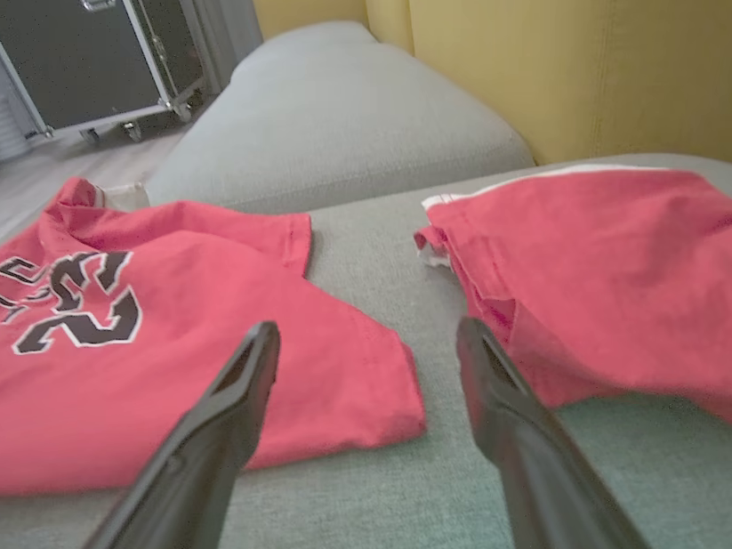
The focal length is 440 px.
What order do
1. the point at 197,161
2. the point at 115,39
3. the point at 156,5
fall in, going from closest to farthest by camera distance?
the point at 197,161, the point at 115,39, the point at 156,5

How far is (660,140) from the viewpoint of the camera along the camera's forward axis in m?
0.491

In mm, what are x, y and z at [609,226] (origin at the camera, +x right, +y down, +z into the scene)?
(115, -23, 209)

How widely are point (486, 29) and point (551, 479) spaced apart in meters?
0.798

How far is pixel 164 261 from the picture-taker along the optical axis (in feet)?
0.866

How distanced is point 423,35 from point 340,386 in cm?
125.3

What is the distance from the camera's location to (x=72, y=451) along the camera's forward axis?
0.553ft

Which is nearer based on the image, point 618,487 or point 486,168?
point 618,487

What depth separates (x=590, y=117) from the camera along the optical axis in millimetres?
504

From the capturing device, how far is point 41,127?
7.593 feet

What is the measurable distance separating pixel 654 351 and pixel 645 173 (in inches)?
5.40

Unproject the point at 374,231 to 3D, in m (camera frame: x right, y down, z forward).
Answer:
(0.006, -0.031, 0.317)

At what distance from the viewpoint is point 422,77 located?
2.724ft

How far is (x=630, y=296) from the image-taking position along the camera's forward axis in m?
0.170

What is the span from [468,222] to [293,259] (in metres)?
0.112

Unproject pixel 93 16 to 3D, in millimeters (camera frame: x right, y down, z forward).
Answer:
(-1294, -1228, 2091)

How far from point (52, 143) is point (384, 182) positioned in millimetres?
3258

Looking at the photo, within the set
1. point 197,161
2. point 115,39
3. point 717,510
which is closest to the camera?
point 717,510

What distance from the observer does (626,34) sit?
0.445 m

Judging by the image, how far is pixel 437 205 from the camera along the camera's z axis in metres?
0.255

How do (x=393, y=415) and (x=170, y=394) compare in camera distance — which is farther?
(x=170, y=394)

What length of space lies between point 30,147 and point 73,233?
3320mm

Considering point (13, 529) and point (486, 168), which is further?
point (486, 168)
